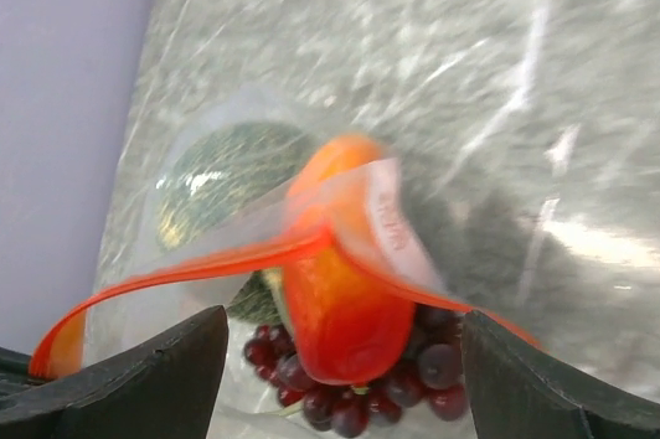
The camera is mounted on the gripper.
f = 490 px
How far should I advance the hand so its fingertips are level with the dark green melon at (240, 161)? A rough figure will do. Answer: 11 centimetres.
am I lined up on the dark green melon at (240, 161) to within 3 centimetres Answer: No.
